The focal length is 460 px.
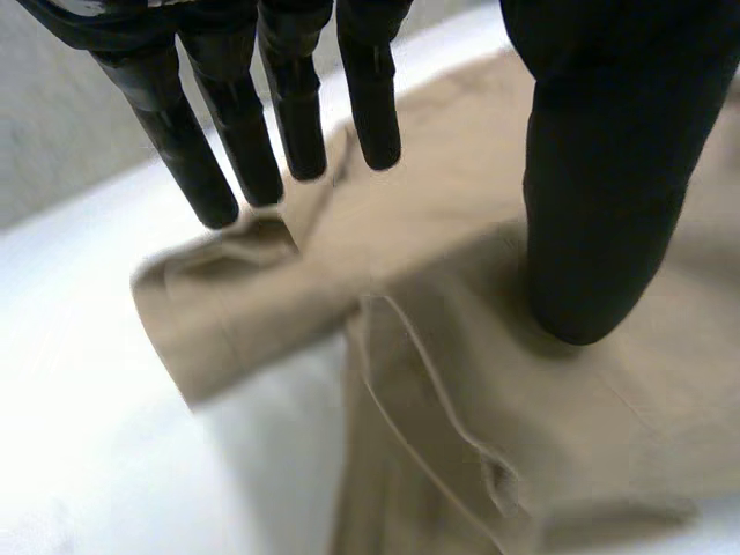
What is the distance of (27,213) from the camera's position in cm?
64.2

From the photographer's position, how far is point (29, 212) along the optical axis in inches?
25.28

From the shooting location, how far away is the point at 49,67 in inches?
23.55

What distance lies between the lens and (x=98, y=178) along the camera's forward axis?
2.223 ft

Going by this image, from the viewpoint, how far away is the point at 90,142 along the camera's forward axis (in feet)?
2.152

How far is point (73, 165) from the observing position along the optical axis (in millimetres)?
653

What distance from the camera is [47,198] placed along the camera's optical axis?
64.9 centimetres

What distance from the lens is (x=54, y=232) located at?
0.625 meters

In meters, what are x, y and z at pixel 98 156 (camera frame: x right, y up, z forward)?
(-0.403, 0.185, 0.667)

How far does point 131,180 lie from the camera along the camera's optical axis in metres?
0.697
